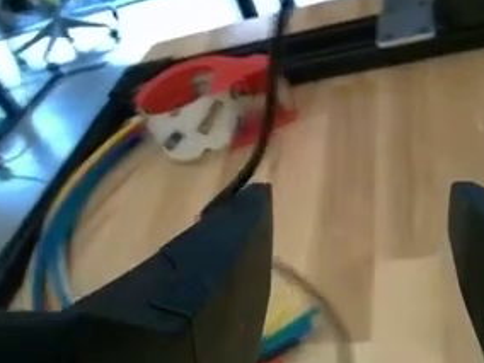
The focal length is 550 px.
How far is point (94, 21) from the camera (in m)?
3.278
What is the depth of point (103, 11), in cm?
340.7
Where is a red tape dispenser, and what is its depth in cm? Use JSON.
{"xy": [200, 103], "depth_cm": 45.5}
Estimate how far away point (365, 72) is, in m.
0.516
